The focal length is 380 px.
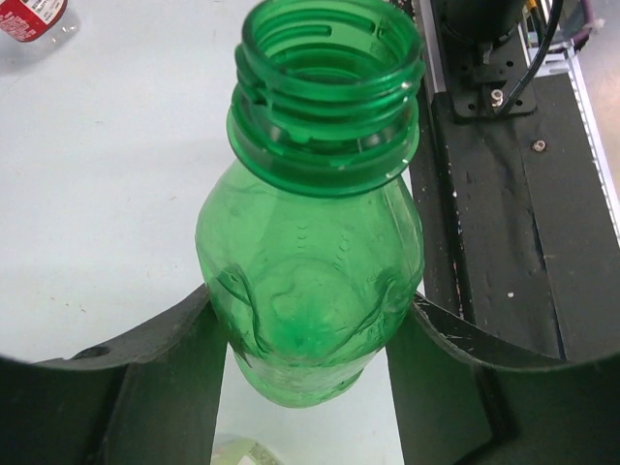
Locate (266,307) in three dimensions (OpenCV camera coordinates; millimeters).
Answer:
(-11, 17, 91)

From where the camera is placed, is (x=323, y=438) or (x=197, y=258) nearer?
(x=323, y=438)

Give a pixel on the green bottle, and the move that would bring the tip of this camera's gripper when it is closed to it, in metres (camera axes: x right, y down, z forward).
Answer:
(310, 262), offset (0.001, -0.012, -0.063)

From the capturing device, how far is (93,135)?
1.184ft

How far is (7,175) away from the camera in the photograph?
0.357 meters

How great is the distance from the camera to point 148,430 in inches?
2.80

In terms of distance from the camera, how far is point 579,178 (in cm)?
30.7

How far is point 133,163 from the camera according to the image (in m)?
0.349

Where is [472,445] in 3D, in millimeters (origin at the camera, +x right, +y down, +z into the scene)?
(30, 39, 70)

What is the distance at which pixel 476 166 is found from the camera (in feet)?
1.044

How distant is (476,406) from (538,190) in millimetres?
295

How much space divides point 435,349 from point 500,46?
35.0cm

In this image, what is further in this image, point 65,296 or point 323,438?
point 65,296

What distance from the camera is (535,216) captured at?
0.989ft

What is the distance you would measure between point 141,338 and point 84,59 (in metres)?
0.414

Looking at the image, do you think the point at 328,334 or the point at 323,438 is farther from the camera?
the point at 323,438

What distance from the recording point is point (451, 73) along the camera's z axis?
338 mm

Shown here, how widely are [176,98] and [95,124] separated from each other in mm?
83
